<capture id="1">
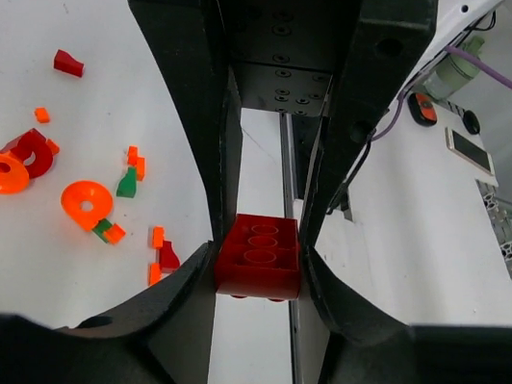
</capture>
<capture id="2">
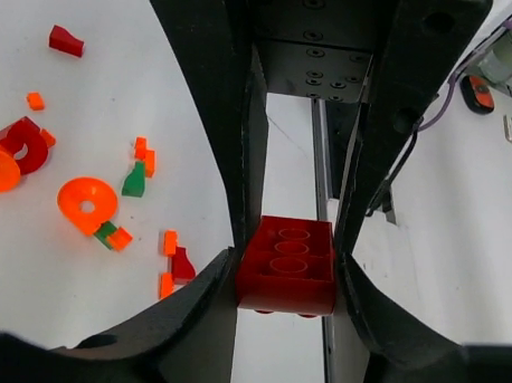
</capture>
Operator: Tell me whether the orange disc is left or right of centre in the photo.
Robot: Left.
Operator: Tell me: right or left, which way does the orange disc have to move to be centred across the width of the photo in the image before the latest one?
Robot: Right.
